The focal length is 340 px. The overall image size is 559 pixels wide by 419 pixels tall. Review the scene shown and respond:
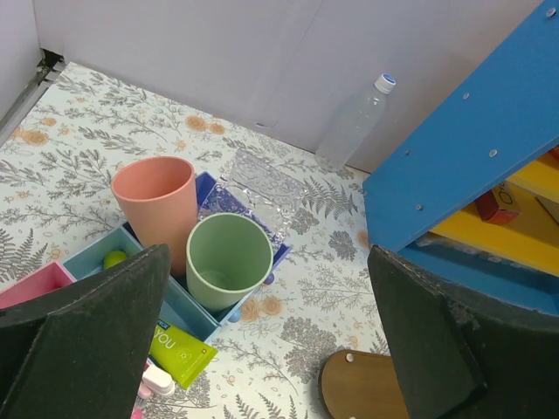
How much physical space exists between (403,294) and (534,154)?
39.3cm

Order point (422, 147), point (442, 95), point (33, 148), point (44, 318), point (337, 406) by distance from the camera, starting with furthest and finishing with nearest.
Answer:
point (442, 95)
point (422, 147)
point (33, 148)
point (337, 406)
point (44, 318)

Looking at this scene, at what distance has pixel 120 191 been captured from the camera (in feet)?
1.182

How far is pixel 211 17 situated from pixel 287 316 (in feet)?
1.576

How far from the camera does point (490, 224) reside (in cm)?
59.3

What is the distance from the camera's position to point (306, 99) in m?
0.655

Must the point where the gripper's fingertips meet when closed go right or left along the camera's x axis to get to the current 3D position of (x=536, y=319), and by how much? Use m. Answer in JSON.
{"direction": "right", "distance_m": 0.058}

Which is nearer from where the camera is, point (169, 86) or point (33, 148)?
point (33, 148)

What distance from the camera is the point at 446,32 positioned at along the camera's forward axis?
1.781 feet

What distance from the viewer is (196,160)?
1.944ft

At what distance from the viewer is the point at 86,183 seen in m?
0.487

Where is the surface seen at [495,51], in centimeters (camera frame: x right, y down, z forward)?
(32.7, -23.7, 49.6)

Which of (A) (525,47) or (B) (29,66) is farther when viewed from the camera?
(B) (29,66)

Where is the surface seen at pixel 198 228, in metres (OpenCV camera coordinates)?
(-0.075, 0.016, 0.346)

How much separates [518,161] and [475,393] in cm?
42.8

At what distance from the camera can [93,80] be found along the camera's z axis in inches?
23.44

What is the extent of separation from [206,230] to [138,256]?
0.243 metres

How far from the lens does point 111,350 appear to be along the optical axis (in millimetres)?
97

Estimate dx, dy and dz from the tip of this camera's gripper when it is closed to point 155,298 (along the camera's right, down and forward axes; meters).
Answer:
(-0.044, 0.015, -0.018)

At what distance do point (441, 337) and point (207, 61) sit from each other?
61.5 centimetres

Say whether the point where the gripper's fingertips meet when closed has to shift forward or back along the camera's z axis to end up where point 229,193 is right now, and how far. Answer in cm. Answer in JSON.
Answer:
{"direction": "forward", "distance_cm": 24.6}

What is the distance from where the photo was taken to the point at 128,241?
0.397 metres

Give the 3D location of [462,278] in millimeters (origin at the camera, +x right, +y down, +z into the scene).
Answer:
(386, 135, 691)

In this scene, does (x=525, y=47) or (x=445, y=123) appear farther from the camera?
(x=445, y=123)

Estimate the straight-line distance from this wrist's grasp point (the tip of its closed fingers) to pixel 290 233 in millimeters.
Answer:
444

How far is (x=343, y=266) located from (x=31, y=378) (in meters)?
0.561

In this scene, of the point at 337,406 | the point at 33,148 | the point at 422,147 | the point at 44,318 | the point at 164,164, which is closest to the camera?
the point at 44,318
